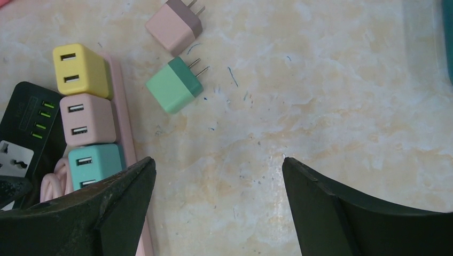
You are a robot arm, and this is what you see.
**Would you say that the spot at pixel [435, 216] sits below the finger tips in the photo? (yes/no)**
yes

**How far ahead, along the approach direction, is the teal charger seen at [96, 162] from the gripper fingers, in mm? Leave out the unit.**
15

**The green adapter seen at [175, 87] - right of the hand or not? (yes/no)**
no

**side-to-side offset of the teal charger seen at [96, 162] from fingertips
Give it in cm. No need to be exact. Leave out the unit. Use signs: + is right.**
-10

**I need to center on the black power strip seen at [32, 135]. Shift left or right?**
left

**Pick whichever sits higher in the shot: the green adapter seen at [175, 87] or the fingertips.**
the green adapter seen at [175, 87]

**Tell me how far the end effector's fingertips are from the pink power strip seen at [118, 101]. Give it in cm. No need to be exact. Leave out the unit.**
14

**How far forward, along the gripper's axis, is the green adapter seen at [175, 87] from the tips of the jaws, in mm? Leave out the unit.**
99

